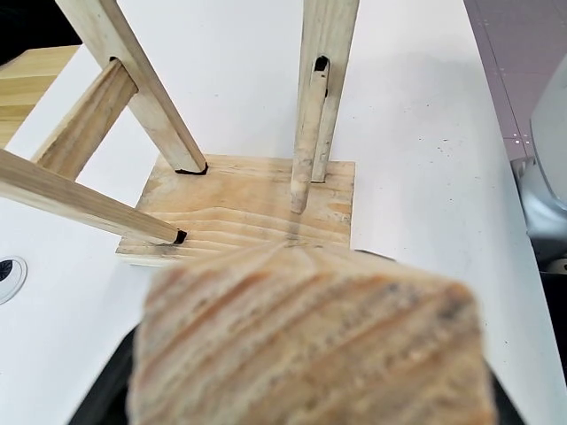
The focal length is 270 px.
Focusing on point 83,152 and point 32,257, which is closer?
point 83,152

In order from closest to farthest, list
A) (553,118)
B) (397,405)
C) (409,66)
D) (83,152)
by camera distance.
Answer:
(397,405)
(83,152)
(553,118)
(409,66)

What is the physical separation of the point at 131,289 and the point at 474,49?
566mm

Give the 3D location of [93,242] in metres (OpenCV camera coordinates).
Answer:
(-0.219, 0.011, 0.298)

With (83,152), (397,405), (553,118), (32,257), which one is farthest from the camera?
(32,257)

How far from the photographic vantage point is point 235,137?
35.3 cm

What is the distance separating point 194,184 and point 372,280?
26.8 cm

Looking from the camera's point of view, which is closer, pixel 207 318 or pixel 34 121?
pixel 207 318

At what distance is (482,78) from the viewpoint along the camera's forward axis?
37.4cm

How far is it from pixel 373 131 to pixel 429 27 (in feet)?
0.82

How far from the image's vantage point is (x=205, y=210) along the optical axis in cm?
27.5

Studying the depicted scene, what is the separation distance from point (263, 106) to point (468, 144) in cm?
26.6

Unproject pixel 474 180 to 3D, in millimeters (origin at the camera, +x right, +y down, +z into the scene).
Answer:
(204, -58, 300)

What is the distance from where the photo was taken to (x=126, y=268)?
28.2 centimetres

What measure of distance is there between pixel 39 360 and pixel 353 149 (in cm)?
39.3

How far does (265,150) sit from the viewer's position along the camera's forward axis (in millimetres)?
341

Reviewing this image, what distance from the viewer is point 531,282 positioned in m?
0.25

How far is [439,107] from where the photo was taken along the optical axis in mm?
354

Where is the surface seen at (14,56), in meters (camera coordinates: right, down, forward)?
(-0.539, -0.344, 0.506)

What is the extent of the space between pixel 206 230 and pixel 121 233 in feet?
0.24

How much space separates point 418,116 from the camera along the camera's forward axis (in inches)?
13.74

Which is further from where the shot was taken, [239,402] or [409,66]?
[409,66]

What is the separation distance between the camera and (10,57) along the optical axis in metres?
0.50
